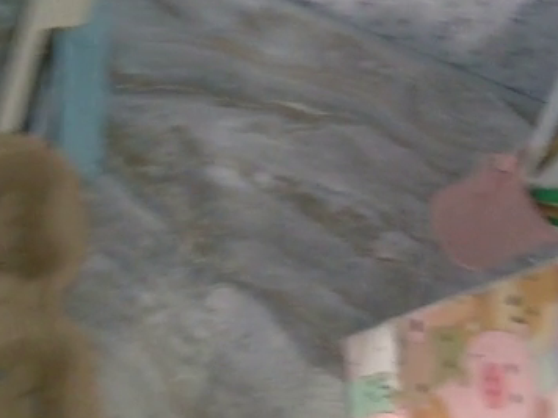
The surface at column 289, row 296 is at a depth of 19 in.
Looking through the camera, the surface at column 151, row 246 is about 18 in away.
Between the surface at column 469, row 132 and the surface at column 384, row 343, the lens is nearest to the surface at column 384, row 343.
